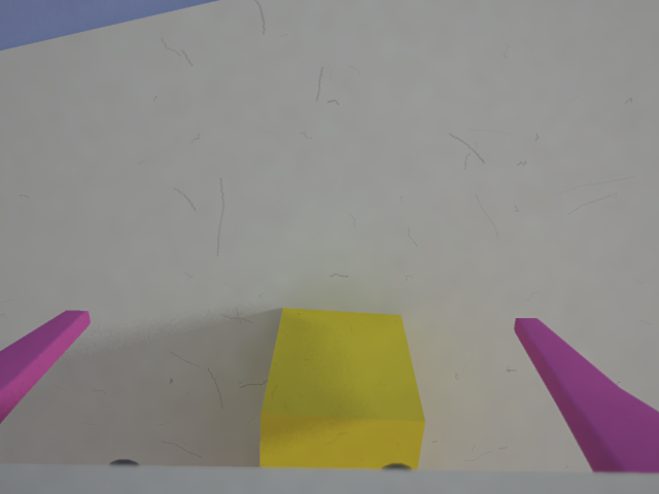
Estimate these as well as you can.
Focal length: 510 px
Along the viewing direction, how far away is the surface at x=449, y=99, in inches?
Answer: ~5.5 in
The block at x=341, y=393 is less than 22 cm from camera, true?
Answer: Yes
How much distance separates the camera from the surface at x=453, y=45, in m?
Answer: ~0.134 m
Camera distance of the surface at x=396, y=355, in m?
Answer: ~0.142 m
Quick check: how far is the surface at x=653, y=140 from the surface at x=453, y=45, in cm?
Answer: ~6.3 cm
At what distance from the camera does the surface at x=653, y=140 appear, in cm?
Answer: ~14.2 cm
